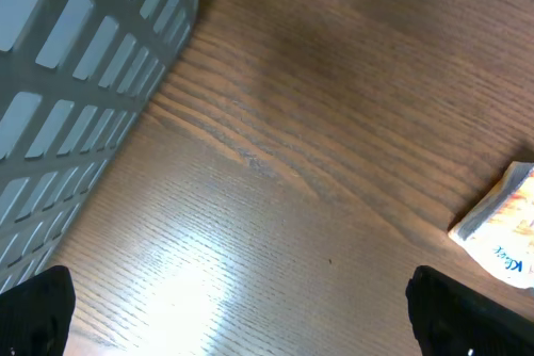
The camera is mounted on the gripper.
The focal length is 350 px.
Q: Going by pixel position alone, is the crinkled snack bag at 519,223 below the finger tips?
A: no
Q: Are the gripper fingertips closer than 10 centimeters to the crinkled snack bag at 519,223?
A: no
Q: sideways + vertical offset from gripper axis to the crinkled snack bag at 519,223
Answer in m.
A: 0.193 meters to the right, then 0.066 meters down
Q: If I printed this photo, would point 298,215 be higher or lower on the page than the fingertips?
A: higher
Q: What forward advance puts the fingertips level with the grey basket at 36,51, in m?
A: 0.049 meters
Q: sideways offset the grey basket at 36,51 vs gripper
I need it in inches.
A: 2.6 inches to the left
